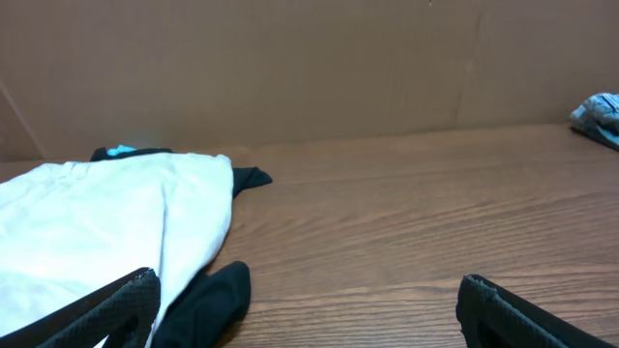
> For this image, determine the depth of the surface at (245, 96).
Around 56.8 cm.
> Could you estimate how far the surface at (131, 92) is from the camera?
Around 54.3 cm.
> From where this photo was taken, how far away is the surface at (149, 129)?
Around 58.2 cm.
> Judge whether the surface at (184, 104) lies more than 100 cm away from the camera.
No.
